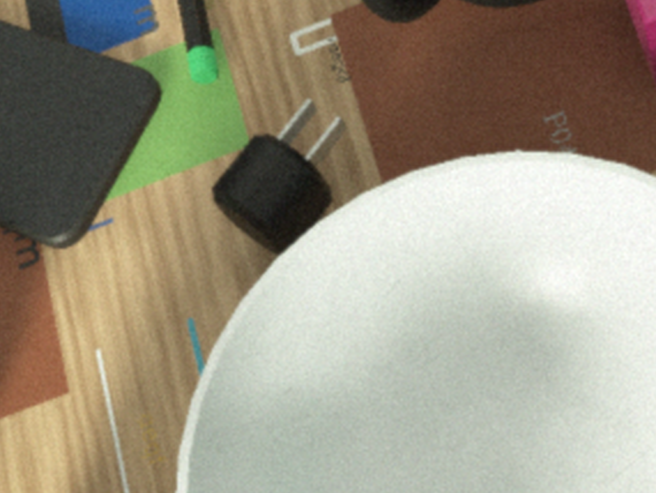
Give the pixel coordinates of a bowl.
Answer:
(512, 487)

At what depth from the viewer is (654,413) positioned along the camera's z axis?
42.3 cm

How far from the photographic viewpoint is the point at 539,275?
1.435 feet

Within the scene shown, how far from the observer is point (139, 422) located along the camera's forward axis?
47.9 cm

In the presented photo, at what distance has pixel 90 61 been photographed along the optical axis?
0.532 meters
